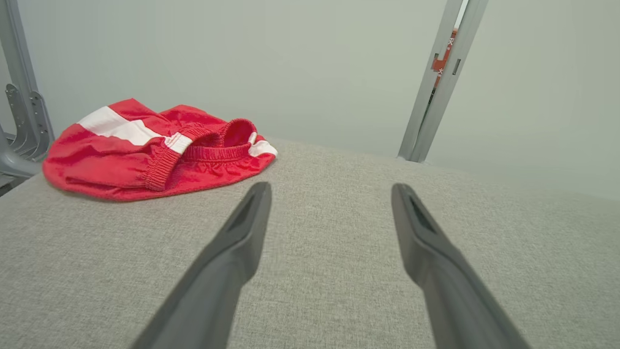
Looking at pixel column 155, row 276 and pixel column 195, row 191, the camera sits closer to pixel column 155, row 276.
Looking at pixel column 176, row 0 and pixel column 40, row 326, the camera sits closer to pixel column 40, row 326.
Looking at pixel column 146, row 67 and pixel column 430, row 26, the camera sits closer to pixel column 430, row 26.
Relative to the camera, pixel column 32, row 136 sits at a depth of eighty-three centimetres.
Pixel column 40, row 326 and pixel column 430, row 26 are seventy-four centimetres apart.
